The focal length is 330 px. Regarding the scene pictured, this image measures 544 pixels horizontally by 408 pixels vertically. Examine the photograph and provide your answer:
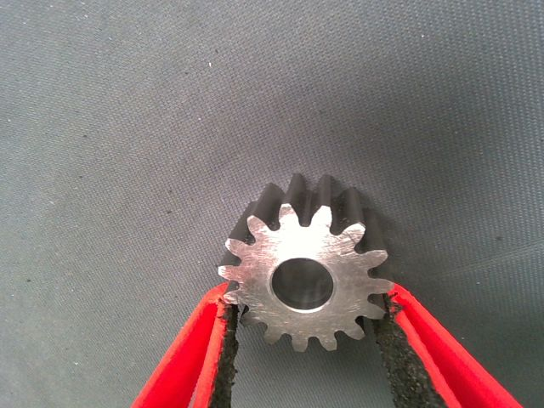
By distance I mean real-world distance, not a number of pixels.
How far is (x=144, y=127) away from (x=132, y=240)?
0.037 m

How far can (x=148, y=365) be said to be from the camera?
0.126 meters

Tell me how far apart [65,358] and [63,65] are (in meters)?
0.113

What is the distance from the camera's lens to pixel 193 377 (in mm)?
72

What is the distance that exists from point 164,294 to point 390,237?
7.7cm

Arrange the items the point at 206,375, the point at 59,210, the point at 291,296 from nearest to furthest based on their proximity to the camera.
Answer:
the point at 206,375 → the point at 291,296 → the point at 59,210

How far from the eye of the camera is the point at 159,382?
62mm

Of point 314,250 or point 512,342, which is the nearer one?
point 314,250

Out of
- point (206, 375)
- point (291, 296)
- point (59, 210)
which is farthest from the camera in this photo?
point (59, 210)

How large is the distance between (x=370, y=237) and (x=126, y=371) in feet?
0.370

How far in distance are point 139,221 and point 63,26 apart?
0.056 metres

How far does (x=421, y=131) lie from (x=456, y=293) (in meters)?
0.050

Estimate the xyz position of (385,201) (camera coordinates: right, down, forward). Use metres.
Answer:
(0.031, -0.002, 0.091)

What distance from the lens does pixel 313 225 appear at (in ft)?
0.235

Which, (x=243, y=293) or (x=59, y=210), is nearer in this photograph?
(x=243, y=293)

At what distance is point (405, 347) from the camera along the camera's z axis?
0.071 meters

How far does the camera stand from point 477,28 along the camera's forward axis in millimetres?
73

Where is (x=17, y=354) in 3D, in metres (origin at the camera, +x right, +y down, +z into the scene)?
(-0.107, 0.060, 0.135)

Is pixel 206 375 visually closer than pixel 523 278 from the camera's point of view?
Yes

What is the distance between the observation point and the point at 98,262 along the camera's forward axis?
0.367ft

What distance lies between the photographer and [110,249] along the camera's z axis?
109 mm

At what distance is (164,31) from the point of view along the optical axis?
3.19 inches

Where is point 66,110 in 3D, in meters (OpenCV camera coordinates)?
(-0.060, -0.029, 0.093)
